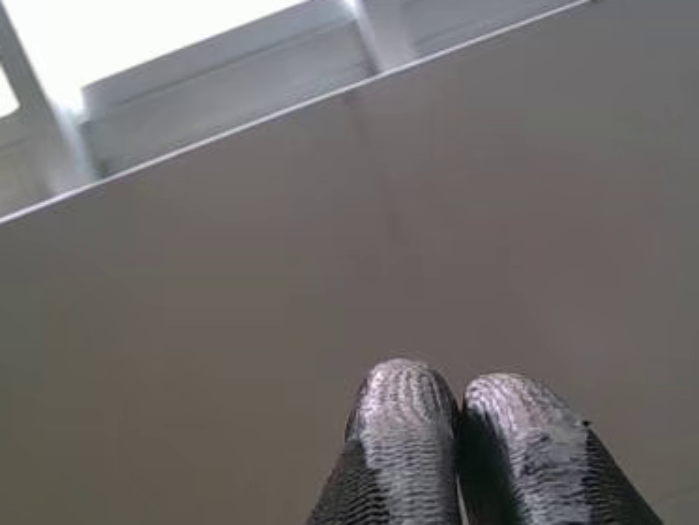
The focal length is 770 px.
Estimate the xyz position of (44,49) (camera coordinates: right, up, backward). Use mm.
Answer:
(-161, 112, -426)

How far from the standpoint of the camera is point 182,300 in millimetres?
356

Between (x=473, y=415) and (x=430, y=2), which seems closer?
(x=473, y=415)

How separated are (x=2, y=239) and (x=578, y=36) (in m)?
0.27

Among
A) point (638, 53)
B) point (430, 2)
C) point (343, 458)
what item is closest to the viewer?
point (343, 458)

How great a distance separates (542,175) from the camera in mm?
348

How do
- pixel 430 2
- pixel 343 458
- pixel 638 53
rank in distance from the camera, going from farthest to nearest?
pixel 430 2 → pixel 638 53 → pixel 343 458

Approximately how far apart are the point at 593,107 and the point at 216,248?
0.18 m

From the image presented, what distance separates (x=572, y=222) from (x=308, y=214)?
0.12 meters

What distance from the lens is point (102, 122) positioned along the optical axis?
434 millimetres

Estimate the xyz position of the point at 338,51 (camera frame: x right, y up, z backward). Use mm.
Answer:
(-6, 115, -429)

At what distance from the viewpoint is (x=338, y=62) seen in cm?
43.0

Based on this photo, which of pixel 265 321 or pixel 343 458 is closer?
pixel 343 458

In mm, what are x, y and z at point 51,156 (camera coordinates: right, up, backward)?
(-150, 53, -403)

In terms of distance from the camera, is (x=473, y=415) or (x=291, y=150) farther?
(x=291, y=150)

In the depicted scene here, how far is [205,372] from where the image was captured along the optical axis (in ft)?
1.19

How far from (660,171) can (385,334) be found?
150mm

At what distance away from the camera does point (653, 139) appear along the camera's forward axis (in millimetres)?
346

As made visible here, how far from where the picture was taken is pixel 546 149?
1.134ft

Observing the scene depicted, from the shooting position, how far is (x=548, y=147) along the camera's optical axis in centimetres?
34.5

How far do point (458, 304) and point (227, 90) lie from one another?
179mm

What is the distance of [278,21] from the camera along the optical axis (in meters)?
0.43

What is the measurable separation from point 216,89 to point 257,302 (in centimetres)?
14.0
